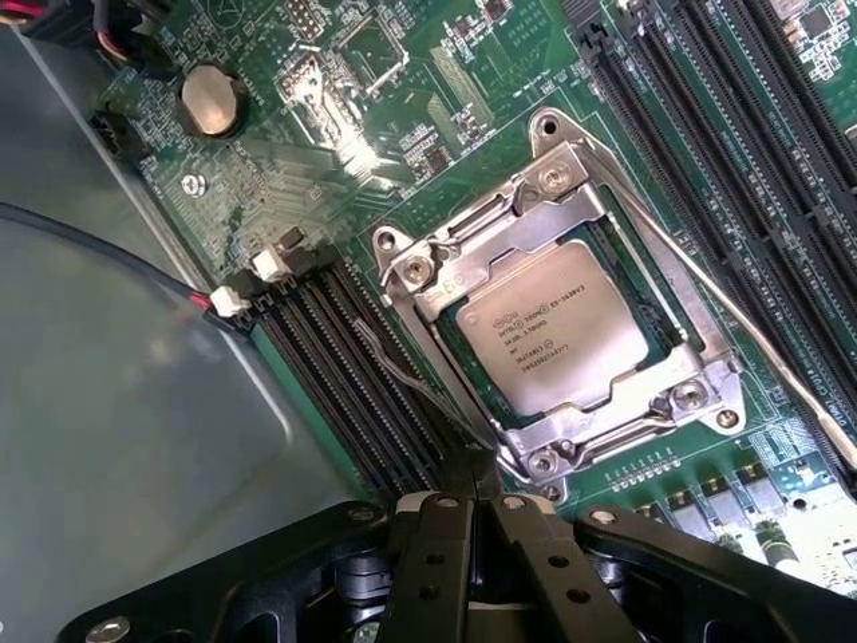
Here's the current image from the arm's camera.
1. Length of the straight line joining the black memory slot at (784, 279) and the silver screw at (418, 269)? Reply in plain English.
Looks like 3.8 inches.
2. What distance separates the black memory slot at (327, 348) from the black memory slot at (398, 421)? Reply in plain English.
They're about 1.3 inches apart.
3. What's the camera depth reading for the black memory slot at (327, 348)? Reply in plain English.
6.9 inches, roughly.
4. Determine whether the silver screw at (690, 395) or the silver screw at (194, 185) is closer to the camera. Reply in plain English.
The silver screw at (690, 395) sits closer.
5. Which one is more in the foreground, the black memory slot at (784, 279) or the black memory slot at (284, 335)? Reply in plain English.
The black memory slot at (784, 279), I think.
